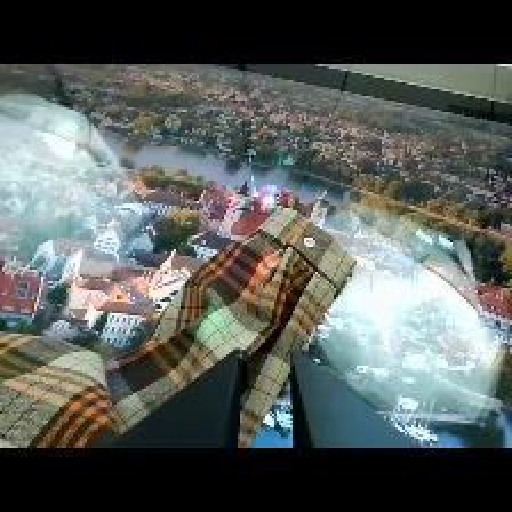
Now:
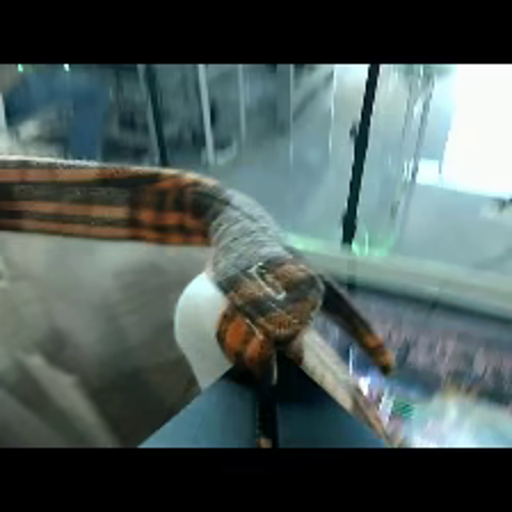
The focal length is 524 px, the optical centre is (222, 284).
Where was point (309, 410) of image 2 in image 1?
on the gripper
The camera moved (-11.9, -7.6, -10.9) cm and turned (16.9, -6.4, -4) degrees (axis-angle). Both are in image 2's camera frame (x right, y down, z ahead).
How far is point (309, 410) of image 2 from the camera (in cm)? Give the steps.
In image 1: it moves with the camera, so can't triangulate
Depth by eye ≈ 11.9 cm
